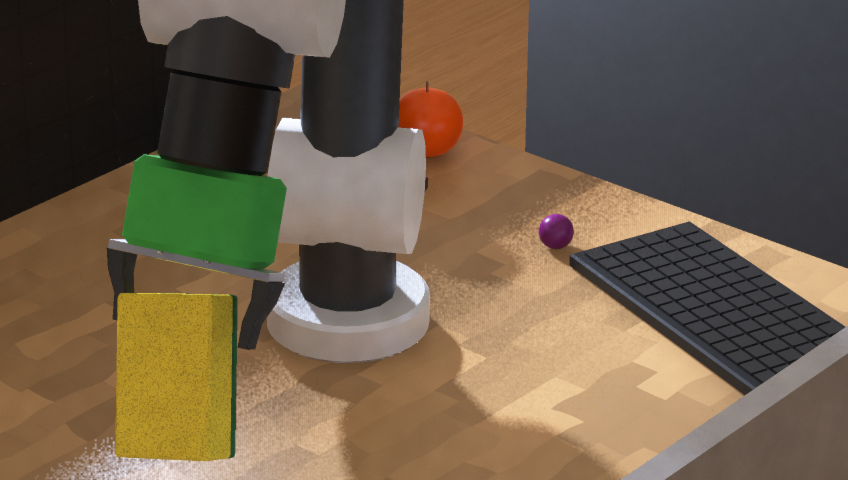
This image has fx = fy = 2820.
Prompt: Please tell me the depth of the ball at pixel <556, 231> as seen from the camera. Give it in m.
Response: around 2.50 metres

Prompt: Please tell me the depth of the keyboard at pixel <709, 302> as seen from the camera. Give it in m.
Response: around 2.40 metres

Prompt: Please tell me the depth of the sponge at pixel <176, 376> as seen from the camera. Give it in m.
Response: around 1.79 metres

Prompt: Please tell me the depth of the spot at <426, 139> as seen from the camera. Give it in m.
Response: around 2.65 metres

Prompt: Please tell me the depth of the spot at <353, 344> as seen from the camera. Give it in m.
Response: around 2.33 metres

